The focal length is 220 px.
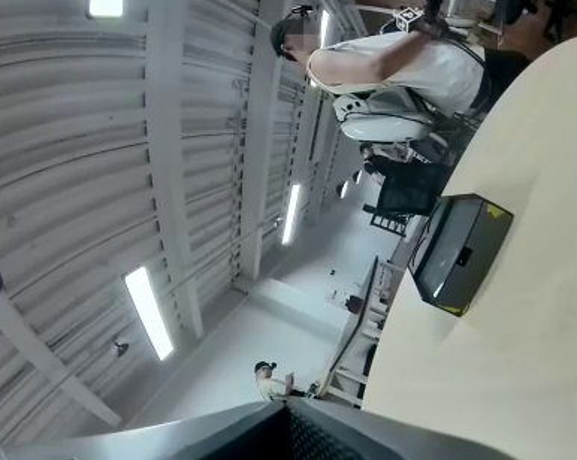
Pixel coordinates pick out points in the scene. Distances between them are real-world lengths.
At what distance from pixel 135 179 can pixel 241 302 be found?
2713 mm

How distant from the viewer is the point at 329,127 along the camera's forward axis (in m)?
4.571

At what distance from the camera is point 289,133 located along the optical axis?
412.1 centimetres

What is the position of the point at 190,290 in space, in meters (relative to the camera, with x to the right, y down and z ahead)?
(-1.257, 0.733, 2.647)

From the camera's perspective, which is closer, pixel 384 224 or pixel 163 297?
pixel 163 297

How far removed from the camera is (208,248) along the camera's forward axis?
316.5cm

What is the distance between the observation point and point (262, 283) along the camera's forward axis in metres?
4.109

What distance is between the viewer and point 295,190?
4.003m

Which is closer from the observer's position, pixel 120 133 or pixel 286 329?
pixel 120 133

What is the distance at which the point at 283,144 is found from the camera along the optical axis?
4.089 m

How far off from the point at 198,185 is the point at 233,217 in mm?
965

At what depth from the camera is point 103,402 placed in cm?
176.3

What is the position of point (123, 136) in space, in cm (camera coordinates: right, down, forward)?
(-135.7, -85.1, 165.1)

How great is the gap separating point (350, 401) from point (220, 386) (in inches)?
69.26

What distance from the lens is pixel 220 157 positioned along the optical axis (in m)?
2.861

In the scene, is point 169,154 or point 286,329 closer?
point 169,154

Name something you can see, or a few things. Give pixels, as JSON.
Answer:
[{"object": "yellow label", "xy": [495, 212]}]

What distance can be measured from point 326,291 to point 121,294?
3.349 m
